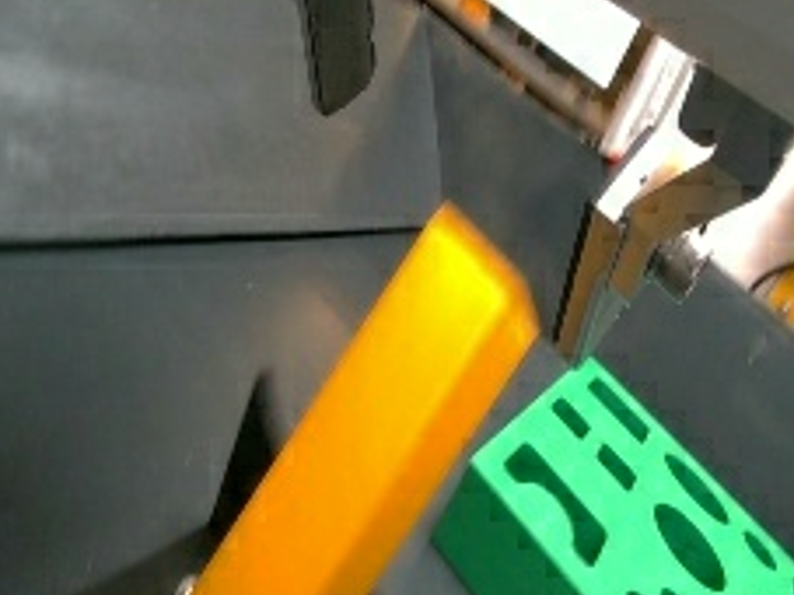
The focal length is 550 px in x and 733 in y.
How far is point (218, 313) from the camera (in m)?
0.355
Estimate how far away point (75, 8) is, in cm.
33.6
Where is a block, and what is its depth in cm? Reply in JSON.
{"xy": [452, 323], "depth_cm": 15.4}
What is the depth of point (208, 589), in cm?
16.0
